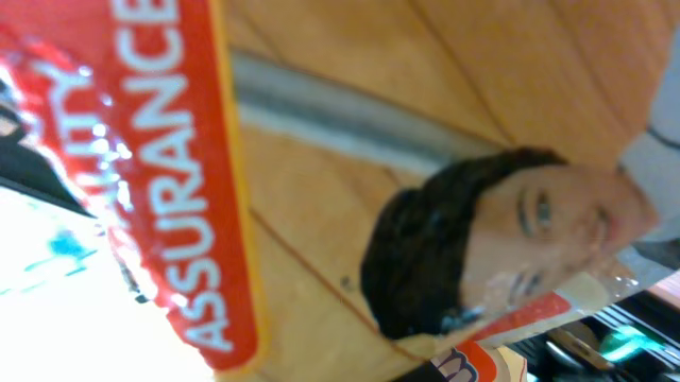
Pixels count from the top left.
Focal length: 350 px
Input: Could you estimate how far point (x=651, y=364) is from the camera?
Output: Depth: 27.5 centimetres.
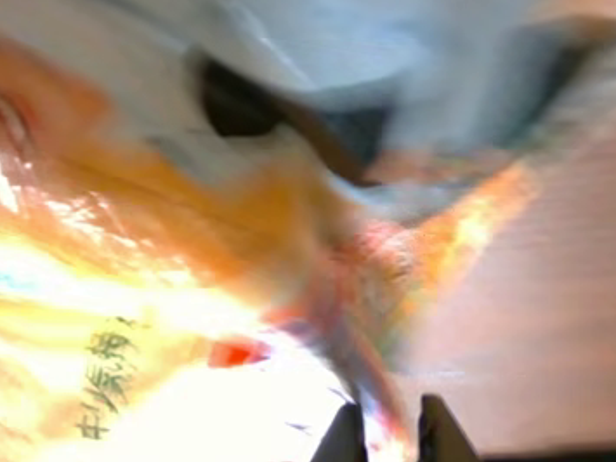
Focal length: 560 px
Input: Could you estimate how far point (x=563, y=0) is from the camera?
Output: Depth: 7.8 centimetres.
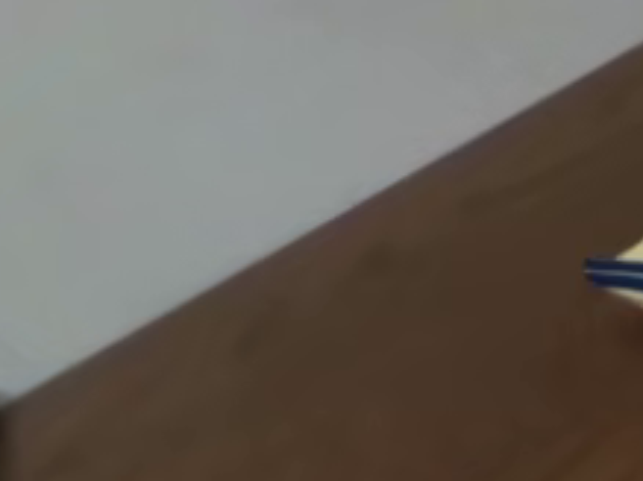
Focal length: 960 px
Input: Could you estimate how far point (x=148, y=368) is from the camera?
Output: Depth: 61.9 centimetres.
